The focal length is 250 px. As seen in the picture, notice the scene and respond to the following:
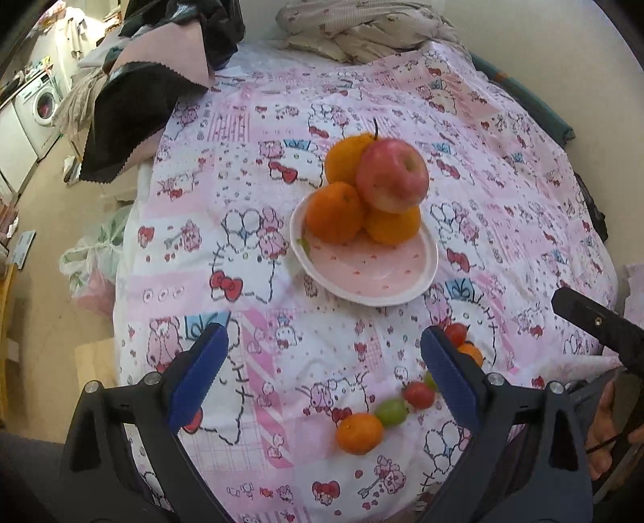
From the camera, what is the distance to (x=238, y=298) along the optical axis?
0.826 ft

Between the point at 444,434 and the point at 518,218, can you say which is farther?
the point at 518,218

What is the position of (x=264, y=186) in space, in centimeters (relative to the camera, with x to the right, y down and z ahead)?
(-8.9, -10.6, 35.3)

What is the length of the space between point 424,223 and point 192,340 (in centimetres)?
33.6

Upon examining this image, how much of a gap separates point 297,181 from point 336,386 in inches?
11.46

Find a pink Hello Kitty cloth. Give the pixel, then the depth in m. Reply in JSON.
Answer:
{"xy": [502, 200], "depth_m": 0.432}

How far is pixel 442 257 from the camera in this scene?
34.1 cm

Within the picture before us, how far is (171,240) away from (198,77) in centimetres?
36.0

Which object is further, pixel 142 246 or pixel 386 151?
pixel 142 246

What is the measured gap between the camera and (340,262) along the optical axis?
1.025 feet

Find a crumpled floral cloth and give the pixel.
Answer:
(362, 31)

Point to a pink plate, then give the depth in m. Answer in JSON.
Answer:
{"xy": [374, 277], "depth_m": 0.308}

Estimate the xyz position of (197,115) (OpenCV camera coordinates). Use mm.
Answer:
(-260, -293, 401)

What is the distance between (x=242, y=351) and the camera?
0.23 m

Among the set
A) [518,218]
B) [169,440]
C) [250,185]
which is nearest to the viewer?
[169,440]

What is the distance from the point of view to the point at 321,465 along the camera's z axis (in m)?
0.18

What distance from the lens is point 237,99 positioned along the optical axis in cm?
45.6

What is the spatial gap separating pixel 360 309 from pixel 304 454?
0.17 meters

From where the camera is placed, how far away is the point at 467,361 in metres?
0.08

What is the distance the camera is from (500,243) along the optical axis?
36.4cm

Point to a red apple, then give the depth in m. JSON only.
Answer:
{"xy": [392, 174], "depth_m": 0.222}
